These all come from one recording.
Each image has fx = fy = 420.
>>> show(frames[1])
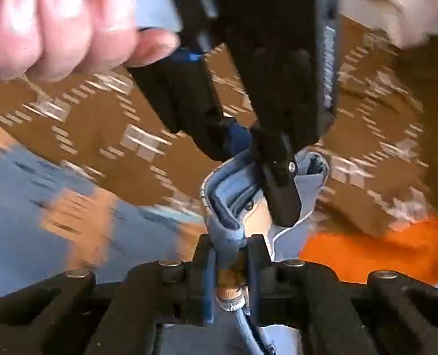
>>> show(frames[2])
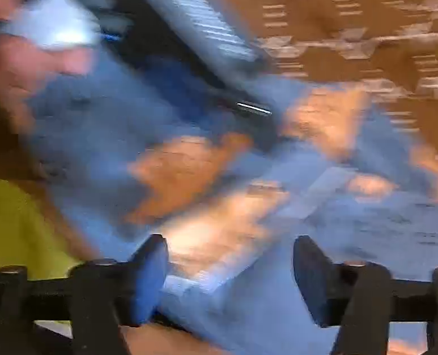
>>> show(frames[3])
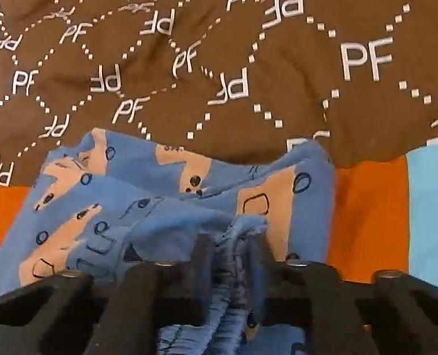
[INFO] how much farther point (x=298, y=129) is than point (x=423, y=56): 3.5cm
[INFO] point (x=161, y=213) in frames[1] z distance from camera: 31.1cm
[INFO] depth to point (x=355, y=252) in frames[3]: 17.7cm
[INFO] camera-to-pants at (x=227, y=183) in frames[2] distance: 25.1cm
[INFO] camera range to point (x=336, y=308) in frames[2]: 8.6cm
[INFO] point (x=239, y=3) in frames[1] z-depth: 14.2cm
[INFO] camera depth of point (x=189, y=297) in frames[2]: 18.5cm
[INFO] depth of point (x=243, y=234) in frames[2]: 22.3cm
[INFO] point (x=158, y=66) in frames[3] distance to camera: 36.5cm
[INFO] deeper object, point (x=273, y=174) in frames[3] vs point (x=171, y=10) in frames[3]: point (x=171, y=10) in frames[3]
